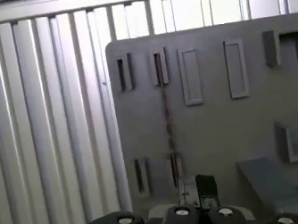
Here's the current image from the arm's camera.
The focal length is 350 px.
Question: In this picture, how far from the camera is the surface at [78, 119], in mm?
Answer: Depth: 378 mm.

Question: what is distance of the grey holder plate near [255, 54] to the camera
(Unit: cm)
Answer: Its depth is about 34.9 cm.

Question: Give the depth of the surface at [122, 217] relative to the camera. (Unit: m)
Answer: 0.120 m, roughly.

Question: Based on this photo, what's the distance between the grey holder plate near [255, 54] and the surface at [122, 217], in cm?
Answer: Close to 27.4 cm.

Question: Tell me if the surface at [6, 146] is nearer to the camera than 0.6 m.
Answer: Yes

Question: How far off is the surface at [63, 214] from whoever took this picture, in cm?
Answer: The depth is 39.4 cm.

